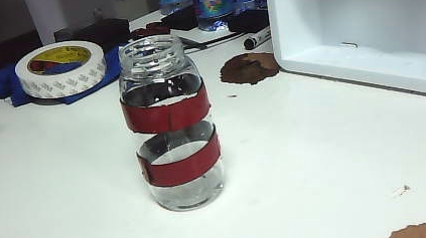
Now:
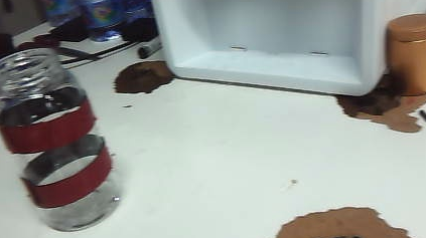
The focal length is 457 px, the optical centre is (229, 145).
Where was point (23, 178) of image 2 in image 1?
[139, 156]
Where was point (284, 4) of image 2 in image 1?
[407, 0]
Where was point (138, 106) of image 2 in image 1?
[243, 97]
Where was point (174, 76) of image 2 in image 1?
[280, 69]
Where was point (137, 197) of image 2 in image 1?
[240, 186]
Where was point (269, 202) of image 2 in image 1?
[377, 206]
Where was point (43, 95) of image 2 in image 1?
[166, 80]
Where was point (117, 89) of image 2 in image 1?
[222, 79]
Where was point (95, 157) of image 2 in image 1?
[205, 142]
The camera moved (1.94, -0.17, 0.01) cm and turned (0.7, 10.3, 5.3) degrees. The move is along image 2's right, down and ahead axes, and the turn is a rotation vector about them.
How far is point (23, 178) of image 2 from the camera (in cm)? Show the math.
Match in image 1: (139, 156)
Lens distortion: small
Without the rotation = (139, 156) rotated by (-0.7, -10.3, -5.3) degrees = (51, 175)
Parallax in x = 51 - 23 = 28 px
Pixels from centre = 51 - 229 = -178 px
Depth = (focal length * move right - pixels from centre * move ahead) / parallax = (457 * 1.94 - (-178) * 0.01) / 28 = (886.58 - (-1.78)) / 28 = 888.36 / 28 = 31.7 cm
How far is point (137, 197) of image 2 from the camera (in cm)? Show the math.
Match in image 1: (240, 186)
Lens distortion: small
Without the rotation = (240, 186) rotated by (-0.7, -10.3, -5.3) degrees = (161, 195)
Parallax in x = 161 - 137 = 24 px
Pixels from centre = 161 - 229 = -68 px
Depth = (focal length * move right - pixels from centre * move ahead) / parallax = (457 * 1.94 - (-68) * 0.01) / 24 = (886.58 - (-0.68)) / 24 = 887.26 / 24 = 37.0 cm
